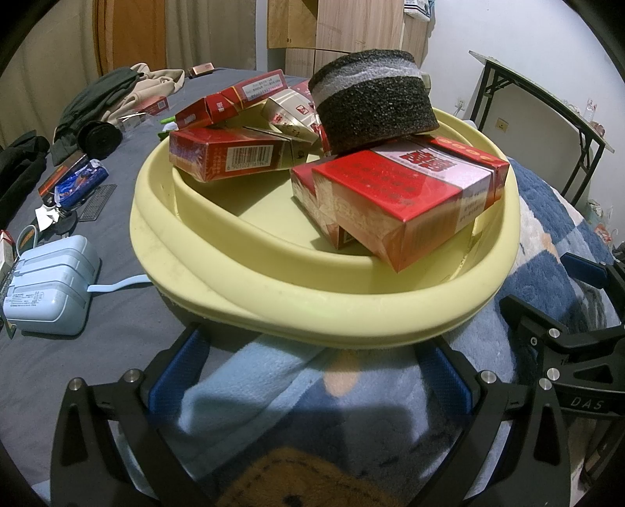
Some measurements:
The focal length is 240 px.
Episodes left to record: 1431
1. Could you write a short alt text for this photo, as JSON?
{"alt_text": "A pale yellow basin holding red boxes and a black and grey roll, resting on a bed with gripper jaws in the foreground"}
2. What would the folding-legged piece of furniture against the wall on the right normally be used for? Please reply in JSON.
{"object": "table", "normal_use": "providing a flat surface to put things on or work at"}
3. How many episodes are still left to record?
1431 episodes
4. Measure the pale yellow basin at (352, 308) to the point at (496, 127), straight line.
About 2197 mm
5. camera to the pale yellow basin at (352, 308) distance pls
About 63 mm
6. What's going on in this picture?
A wide-angle view from a gripper shows a pale yellow basin of red boxes and a dark speckled roll sitting on a bed, with clothes and small items scattered to the left and a table by the wall to the right.
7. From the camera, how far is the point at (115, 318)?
About 98 mm
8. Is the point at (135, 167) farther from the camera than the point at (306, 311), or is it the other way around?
The point at (135, 167)
